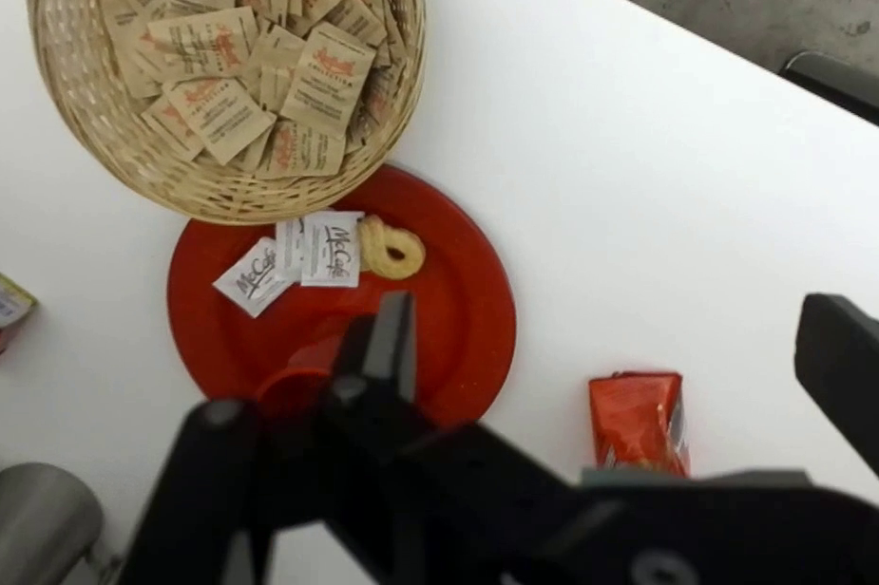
Pick the farther one: the packet at (227, 121) or the red plate. Answer: The red plate
Check whether the width of the packet at (227, 121) is under 6 centimetres. Write 1 for yes and 0 for no. Answer: 1
Distance from the packet at (227, 121) to the red plate at (236, 349), in centimeters? Answer: 18.9 centimetres
